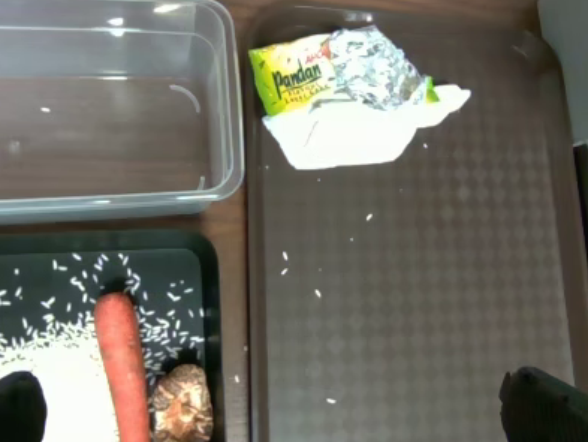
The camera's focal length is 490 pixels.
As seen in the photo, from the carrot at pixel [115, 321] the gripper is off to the right.
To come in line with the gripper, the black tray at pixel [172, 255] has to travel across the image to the right.
